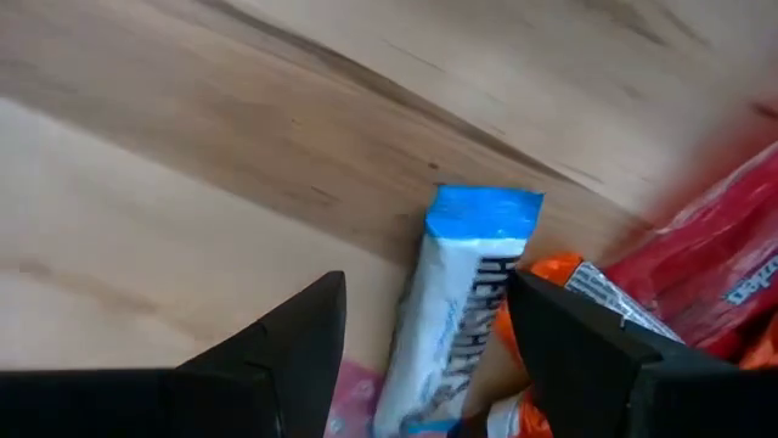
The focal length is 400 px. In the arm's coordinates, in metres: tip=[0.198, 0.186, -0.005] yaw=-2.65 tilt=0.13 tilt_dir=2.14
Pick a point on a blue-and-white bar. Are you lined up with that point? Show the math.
Blue-and-white bar: pixel (456, 303)
Going straight down, the gripper lands at: (434, 285)
Gap right in the image ≈ 0.005 m
Gap up in the image ≈ -0.001 m
Image right, in the arm's axes = (cos(yaw), sin(yaw)) = (cos(-2.65), sin(-2.65)) = (-0.882, -0.472)
Image up, in the arm's axes = (-sin(yaw), cos(yaw)) = (0.472, -0.882)
Move = gap right × image right + gap up × image up = 0.005 × (-0.882, -0.472) + (-0.001) × (0.472, -0.882) = (-0.005, -0.001) m
New position = tip + move = (0.198, 0.186) + (-0.005, -0.001) = (0.193, 0.185) m
Length of the move = √((-0.005)² + (-0.001)²) = 0.005 m
Lined up (within 0.02 m)? 0.005 < 0.02, so yes
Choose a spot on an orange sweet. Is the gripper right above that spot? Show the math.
Orange sweet: pixel (557, 268)
Going straight down, the gripper lands at: (434, 285)
Gap right in the image ≈ 0.035 m
Gap up in the image ≈ 0.002 m
Image right, in the arm's axes = (cos(yaw), sin(yaw)) = (cos(-2.65), sin(-2.65)) = (-0.882, -0.472)
Image up, in the arm's axes = (-sin(yaw), cos(yaw)) = (0.472, -0.882)
Move = gap right × image right + gap up × image up = 0.035 × (-0.882, -0.472) + 0.002 × (0.472, -0.882) = (-0.030, -0.018) m
New position = tip + move = (0.198, 0.186) + (-0.030, -0.018) = (0.168, 0.168) m
Length of the move = √((-0.030)² + (-0.018)²) = 0.035 m
Lined up (within 0.02 m)? 0.035 ≥ 0.02, so no
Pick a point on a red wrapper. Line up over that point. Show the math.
Red wrapper: pixel (704, 243)
Going straight down, the gripper lands at: (434, 285)
Gap right in the image ≈ 0.075 m
Gap up in the image ≈ 0.010 m
Image right, in the arm's axes = (cos(yaw), sin(yaw)) = (cos(-2.65), sin(-2.65)) = (-0.882, -0.472)
Image up, in the arm's axes = (-sin(yaw), cos(yaw)) = (0.472, -0.882)
Move = gap right × image right + gap up × image up = 0.075 × (-0.882, -0.472) + 0.010 × (0.472, -0.882) = (-0.061, -0.044) m
New position = tip + move = (0.198, 0.186) + (-0.061, -0.044) = (0.137, 0.142) m
Length of the move = √((-0.061)² + (-0.044)²) = 0.075 m
Already lined up (within 0.02 m)? 0.075 ≥ 0.02, so no
